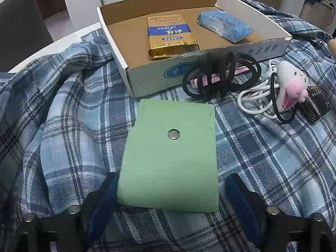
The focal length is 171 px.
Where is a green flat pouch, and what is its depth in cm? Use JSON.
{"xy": [171, 154], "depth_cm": 12.3}
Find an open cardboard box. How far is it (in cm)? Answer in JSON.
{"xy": [143, 73], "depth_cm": 13.4}
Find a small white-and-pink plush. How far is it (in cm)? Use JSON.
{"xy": [290, 84], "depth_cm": 12.4}
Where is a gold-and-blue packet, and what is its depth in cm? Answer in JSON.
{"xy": [168, 34], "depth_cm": 18.6}
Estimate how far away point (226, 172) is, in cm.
12.6
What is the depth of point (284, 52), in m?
0.221
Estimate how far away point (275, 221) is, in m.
0.062
